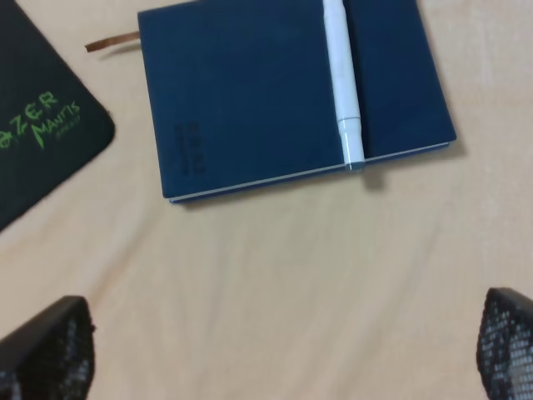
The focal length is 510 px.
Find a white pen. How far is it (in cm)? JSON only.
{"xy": [339, 50], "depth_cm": 36.0}
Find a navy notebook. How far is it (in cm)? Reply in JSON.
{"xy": [239, 78], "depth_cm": 37.4}
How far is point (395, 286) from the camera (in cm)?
35.4
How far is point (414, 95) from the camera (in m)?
0.363
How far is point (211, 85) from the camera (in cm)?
37.5
